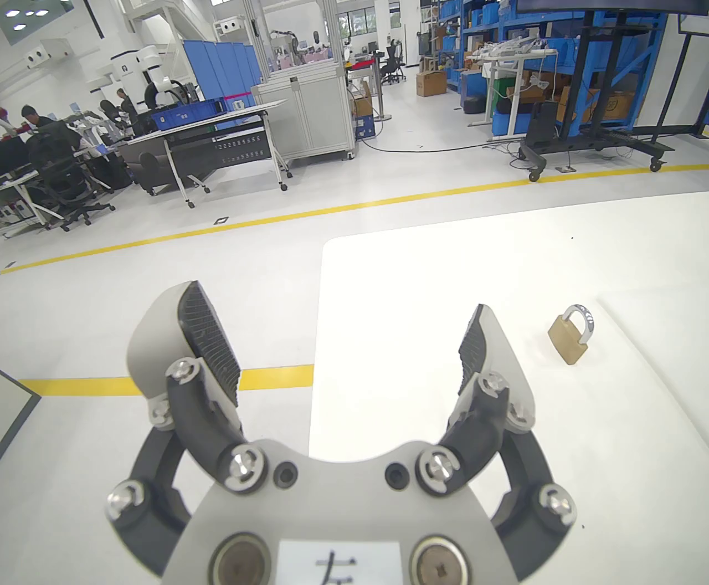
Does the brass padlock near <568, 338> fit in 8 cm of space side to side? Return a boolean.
True
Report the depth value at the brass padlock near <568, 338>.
Estimated at 26.9 cm.
